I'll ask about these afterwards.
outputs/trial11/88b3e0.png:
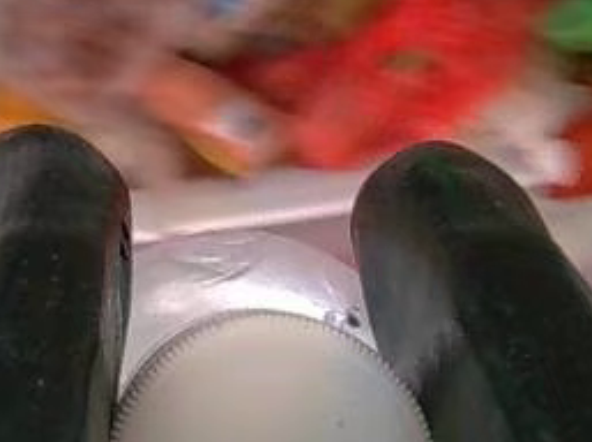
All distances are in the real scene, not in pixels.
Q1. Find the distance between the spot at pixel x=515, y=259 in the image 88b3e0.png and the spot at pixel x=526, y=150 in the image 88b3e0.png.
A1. 48.5 cm.

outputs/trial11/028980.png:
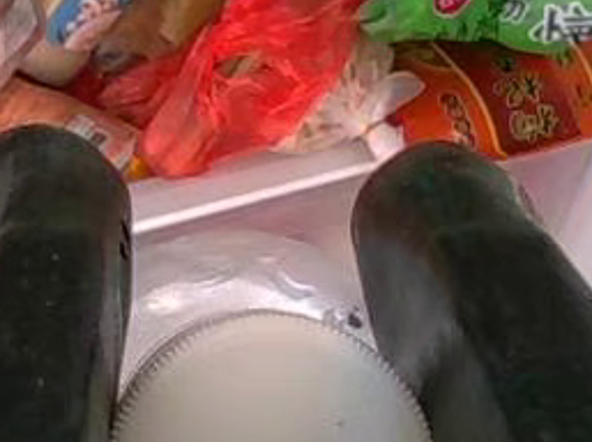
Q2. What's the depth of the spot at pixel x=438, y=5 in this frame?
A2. 53.5 cm.

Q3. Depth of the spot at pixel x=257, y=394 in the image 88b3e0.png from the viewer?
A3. 7.9 cm.

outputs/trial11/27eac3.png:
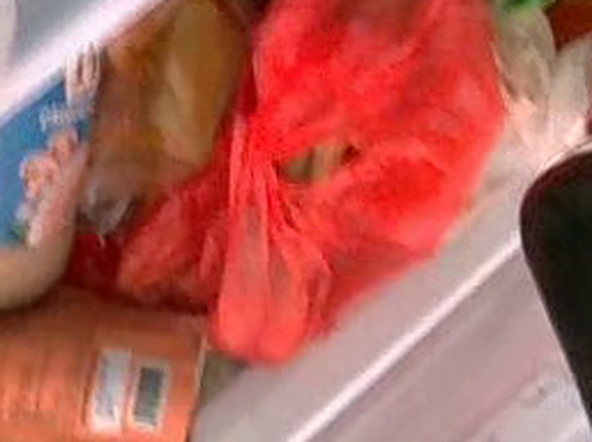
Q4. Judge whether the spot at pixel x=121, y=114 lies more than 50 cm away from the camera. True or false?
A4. False.

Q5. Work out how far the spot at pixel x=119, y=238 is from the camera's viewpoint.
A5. 32.6 cm.

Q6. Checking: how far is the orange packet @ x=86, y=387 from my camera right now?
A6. 29.9 cm.

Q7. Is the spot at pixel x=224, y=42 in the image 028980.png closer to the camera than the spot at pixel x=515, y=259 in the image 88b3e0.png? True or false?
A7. False.

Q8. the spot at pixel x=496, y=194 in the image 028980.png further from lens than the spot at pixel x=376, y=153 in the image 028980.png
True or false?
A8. False.

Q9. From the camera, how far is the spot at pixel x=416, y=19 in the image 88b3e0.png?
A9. 51.9 cm.

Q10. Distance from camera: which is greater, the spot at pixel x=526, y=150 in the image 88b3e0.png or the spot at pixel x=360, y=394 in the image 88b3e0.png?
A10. The spot at pixel x=526, y=150 in the image 88b3e0.png.

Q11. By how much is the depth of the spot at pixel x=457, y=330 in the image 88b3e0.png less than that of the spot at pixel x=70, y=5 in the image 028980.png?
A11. 44.4 cm.

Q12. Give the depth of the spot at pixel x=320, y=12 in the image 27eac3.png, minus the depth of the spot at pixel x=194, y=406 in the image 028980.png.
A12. 19.7 cm.

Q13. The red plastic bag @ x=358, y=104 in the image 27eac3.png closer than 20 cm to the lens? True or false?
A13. False.

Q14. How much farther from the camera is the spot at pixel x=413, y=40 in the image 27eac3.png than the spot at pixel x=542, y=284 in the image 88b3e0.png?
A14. 19.9 cm.

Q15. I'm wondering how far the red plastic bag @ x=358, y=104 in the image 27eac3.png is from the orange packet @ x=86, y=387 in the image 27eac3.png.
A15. 12.3 cm.

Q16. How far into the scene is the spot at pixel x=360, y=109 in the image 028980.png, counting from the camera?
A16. 55.4 cm.

